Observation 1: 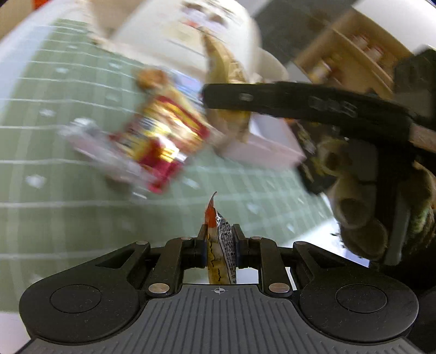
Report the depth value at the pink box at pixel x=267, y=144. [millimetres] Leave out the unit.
348

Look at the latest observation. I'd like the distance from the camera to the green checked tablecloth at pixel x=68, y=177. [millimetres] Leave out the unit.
166

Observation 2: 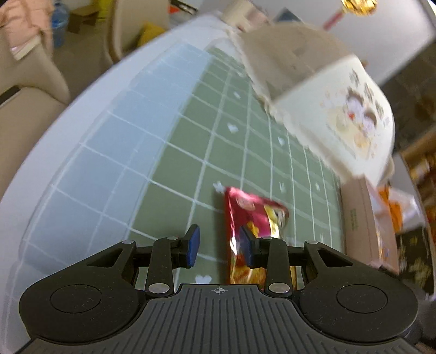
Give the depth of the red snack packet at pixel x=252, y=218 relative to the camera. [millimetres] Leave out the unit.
200

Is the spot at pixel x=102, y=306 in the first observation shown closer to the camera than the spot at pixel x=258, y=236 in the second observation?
Yes

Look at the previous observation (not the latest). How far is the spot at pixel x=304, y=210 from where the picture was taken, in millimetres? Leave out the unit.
439

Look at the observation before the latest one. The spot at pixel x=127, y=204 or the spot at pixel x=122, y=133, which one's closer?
spot at pixel x=127, y=204

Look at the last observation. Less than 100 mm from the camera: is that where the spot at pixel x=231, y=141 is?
No

